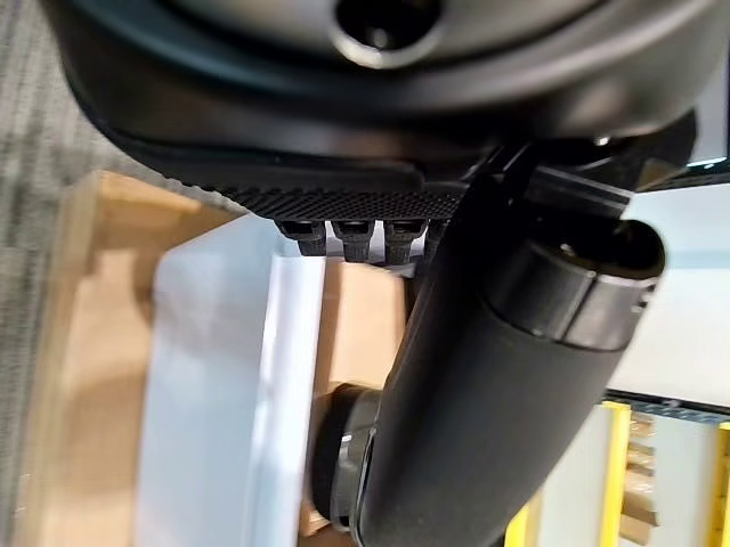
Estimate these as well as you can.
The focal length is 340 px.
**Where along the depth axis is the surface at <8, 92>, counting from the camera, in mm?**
449 mm

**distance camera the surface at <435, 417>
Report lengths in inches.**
3 in

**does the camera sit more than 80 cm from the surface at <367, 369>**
no

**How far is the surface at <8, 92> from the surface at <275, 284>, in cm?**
55 cm

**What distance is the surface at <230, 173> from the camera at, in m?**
0.07 m

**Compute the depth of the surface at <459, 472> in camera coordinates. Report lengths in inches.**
3 in

